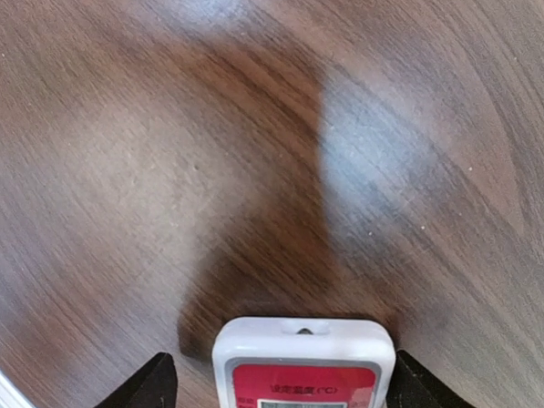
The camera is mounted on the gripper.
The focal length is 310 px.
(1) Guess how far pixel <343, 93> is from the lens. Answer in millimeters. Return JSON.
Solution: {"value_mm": 76}
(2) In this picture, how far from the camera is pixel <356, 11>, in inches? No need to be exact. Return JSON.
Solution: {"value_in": 3}
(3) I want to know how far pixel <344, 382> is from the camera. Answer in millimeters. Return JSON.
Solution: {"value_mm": 76}
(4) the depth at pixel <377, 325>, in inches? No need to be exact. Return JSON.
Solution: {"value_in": 3}
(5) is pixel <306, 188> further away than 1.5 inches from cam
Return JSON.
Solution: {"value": true}
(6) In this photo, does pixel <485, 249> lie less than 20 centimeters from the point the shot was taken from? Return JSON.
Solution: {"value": true}
